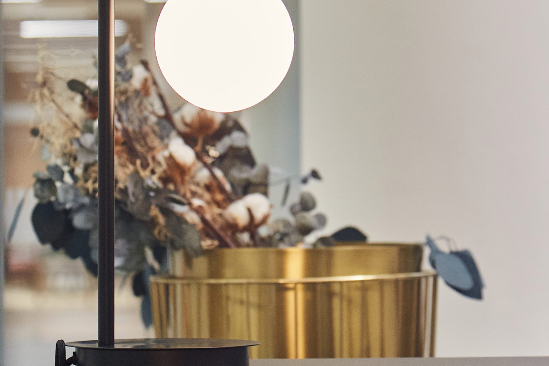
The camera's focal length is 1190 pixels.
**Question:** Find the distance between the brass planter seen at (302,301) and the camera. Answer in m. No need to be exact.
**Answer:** 1.56 metres.

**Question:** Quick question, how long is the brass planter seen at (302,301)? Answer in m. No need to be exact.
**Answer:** 0.37 metres.

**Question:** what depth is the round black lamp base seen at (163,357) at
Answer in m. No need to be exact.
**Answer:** 1.17 metres.

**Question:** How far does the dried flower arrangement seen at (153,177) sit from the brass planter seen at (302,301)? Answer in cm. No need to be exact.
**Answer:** 27 centimetres.

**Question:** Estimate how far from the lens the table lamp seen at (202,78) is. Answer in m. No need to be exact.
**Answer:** 1.16 metres.

